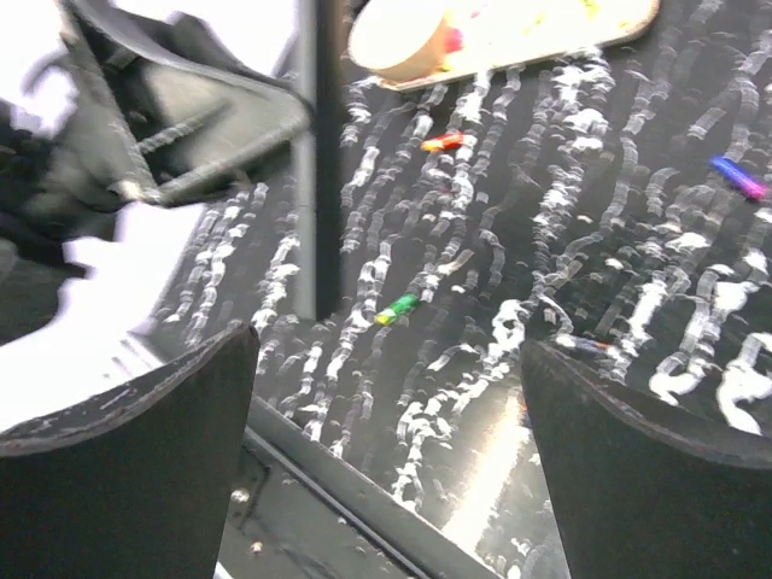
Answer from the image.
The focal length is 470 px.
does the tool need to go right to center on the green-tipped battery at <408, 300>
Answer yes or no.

yes

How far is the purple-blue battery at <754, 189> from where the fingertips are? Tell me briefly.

Close to 0.332 m.

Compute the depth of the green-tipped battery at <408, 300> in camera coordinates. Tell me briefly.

Around 0.467 m.

